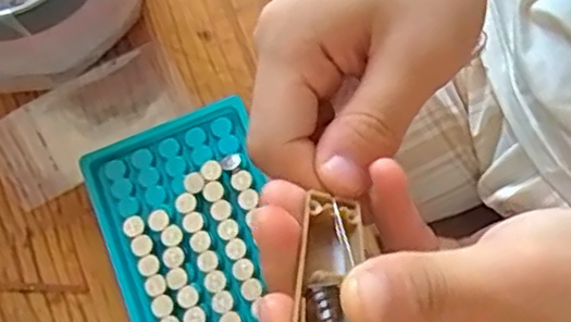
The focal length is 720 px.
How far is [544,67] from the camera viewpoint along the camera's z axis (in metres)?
0.383

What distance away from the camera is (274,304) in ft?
0.582

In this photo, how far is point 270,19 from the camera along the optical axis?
208 mm

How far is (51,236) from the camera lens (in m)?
0.427

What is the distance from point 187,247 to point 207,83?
10.4cm

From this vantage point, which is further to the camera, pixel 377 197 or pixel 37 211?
pixel 37 211

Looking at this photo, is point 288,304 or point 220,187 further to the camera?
point 220,187

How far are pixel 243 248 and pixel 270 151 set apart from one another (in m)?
0.197

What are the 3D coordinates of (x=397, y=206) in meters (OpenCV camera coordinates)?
(0.032, 0.013, 0.200)

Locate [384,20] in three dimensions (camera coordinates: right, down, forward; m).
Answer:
(0.028, -0.040, 0.203)

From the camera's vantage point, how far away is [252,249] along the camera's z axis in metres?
0.395

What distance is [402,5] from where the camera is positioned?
0.203m

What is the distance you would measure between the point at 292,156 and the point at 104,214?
234mm

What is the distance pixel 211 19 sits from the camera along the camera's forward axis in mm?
452

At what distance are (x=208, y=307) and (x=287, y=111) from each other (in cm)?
21.0

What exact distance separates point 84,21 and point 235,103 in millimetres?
92

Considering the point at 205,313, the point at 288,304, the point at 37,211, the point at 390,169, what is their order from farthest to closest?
the point at 37,211, the point at 205,313, the point at 390,169, the point at 288,304

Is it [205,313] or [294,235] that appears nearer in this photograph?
[294,235]

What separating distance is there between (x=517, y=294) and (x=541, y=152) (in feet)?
0.844

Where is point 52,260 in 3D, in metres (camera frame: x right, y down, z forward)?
(-0.128, 0.055, 0.422)

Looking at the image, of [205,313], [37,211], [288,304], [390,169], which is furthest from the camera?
[37,211]

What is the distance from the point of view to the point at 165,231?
1.312ft

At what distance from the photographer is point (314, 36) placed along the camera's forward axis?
0.203m
